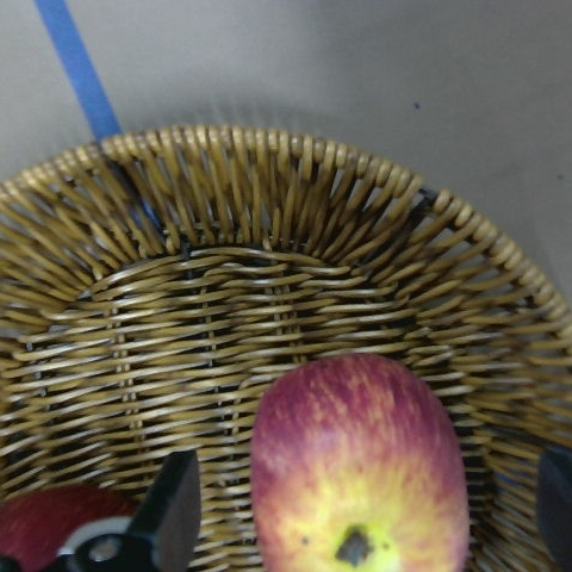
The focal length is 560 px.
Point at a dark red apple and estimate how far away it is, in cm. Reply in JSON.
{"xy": [359, 479], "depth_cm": 14.9}
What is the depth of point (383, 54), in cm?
19.2
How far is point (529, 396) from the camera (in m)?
0.189
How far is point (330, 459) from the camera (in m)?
0.151
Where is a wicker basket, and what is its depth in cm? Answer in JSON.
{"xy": [120, 298], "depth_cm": 20.5}
